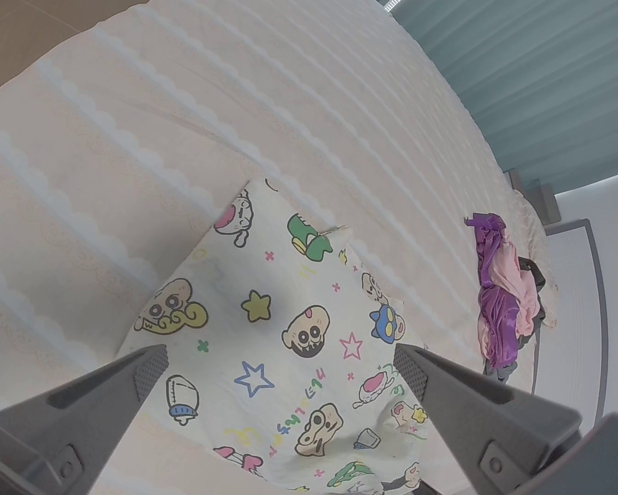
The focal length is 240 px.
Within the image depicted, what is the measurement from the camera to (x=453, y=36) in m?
0.912

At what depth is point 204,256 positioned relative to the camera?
163mm

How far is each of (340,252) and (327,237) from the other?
0.027 m

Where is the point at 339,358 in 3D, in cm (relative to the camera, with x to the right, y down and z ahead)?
(2.8, 9.8, 20.5)

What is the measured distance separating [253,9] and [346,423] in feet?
1.884

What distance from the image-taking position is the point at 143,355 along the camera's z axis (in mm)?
72

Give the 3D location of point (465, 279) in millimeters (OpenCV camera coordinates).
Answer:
(339, 73, 479)

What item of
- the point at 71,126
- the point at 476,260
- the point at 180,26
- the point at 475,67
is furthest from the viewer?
the point at 475,67

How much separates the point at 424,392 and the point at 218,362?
120mm

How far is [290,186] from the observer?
25.1cm

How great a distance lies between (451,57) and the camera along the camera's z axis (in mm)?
1018

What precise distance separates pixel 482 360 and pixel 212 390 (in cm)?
63.2

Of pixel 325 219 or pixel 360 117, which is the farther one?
pixel 360 117

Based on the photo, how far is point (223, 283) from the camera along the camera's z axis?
0.516ft

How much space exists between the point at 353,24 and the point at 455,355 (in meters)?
0.784

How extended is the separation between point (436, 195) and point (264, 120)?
1.250ft

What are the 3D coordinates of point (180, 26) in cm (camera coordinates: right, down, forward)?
(-15.5, -27.8, 20.3)

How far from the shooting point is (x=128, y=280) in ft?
0.485

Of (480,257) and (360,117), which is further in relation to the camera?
(480,257)

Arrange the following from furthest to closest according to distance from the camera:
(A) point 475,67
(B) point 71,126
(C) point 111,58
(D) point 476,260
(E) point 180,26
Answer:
(A) point 475,67, (D) point 476,260, (E) point 180,26, (C) point 111,58, (B) point 71,126

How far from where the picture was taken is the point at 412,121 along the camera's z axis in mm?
479

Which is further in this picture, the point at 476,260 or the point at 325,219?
the point at 476,260

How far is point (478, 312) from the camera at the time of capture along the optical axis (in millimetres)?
506
